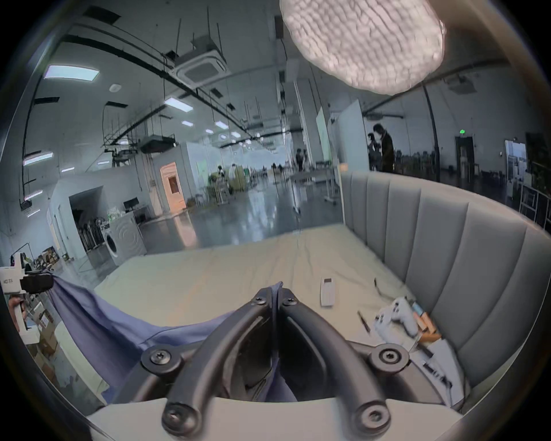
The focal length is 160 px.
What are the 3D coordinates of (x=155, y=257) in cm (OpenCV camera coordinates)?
(-100.1, 31.0, 109.5)

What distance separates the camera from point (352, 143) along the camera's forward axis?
2574 millimetres

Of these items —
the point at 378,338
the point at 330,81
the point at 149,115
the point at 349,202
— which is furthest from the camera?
the point at 330,81

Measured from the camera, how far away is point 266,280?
2.220 feet

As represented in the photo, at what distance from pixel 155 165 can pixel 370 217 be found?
335.62 inches

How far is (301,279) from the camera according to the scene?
639 mm

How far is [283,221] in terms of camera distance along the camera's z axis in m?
2.819

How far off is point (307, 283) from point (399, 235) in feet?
1.281

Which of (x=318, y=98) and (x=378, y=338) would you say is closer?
(x=378, y=338)

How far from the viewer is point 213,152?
266.12 inches

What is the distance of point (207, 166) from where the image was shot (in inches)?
262.68

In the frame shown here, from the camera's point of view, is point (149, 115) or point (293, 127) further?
point (293, 127)

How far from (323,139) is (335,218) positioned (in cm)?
238.8

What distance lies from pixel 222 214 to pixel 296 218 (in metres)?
2.294

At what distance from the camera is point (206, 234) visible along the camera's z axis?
3.001 meters

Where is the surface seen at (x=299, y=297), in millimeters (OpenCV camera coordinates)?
(87, 277, 548)

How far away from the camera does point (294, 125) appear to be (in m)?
6.310
